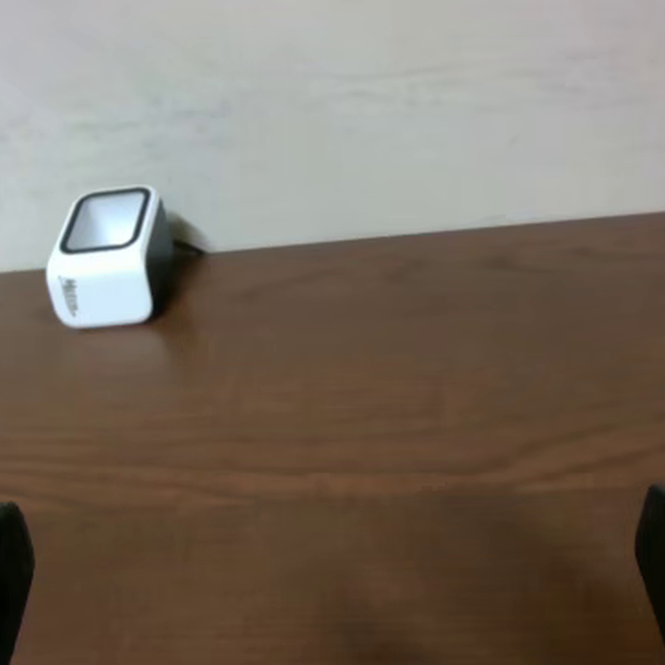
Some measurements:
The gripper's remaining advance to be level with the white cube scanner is 15 inches.
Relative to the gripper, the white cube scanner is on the left.
